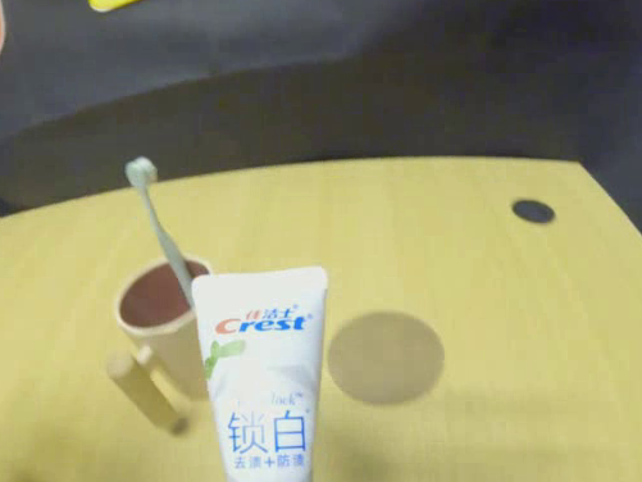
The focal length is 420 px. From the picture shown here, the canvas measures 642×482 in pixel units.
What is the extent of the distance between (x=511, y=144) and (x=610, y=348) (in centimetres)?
38.5

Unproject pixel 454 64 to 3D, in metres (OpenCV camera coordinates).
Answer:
(0.181, -0.278, 0.494)

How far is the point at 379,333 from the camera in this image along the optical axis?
34.5 cm

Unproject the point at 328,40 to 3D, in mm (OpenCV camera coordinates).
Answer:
(17, -311, 497)

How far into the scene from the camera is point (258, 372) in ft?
0.393

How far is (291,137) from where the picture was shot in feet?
2.020

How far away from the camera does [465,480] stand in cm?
22.1

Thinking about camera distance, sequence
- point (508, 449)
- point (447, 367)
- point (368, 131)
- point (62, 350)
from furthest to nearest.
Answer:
point (368, 131)
point (62, 350)
point (447, 367)
point (508, 449)

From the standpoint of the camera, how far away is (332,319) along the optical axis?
1.204 ft

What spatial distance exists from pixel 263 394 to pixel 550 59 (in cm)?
58.3

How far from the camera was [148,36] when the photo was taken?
1.596 feet

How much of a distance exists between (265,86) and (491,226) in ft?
1.212

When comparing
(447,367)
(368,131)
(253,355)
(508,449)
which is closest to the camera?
(253,355)

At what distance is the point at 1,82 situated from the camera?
0.480 meters

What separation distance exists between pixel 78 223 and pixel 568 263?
69.9 cm

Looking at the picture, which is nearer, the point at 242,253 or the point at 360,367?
the point at 360,367

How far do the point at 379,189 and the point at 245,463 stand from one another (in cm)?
49.4

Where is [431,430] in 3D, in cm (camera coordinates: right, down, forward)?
(8.3, 14.8, 25.9)

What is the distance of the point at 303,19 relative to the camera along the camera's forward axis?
0.477 metres

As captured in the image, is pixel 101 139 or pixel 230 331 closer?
pixel 230 331

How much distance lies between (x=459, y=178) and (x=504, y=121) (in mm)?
125

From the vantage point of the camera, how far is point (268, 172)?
2.119ft

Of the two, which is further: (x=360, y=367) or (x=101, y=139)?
(x=101, y=139)
